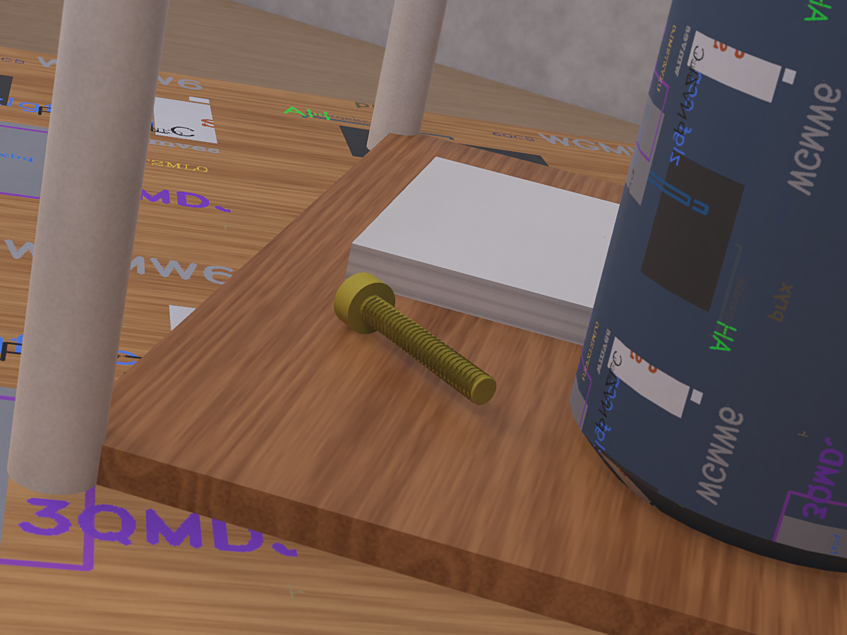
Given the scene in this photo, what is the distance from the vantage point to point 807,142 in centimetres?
24.7

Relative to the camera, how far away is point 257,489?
0.259 metres

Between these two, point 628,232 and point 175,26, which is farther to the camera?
point 175,26

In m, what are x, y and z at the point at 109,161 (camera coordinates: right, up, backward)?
(-0.046, 0.023, -0.240)

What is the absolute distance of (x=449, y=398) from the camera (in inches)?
12.12

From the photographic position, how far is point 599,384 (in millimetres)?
286

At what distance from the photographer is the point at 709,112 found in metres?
0.259

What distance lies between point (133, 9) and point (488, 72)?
345.5 centimetres

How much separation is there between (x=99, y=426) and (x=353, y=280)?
0.080 metres

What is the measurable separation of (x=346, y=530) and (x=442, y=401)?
5.4 cm

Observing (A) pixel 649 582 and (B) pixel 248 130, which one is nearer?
(A) pixel 649 582

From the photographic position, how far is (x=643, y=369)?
0.274 metres

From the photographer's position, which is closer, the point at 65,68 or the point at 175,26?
the point at 65,68

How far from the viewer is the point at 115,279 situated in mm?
249

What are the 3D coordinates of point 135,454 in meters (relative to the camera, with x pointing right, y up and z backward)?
(-0.046, -0.022, -0.262)

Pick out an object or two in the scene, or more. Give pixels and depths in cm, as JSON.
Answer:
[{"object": "bolt", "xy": [379, 314], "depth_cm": 32.2}]

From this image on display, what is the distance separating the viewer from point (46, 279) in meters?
0.247

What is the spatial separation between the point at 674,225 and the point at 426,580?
0.231ft
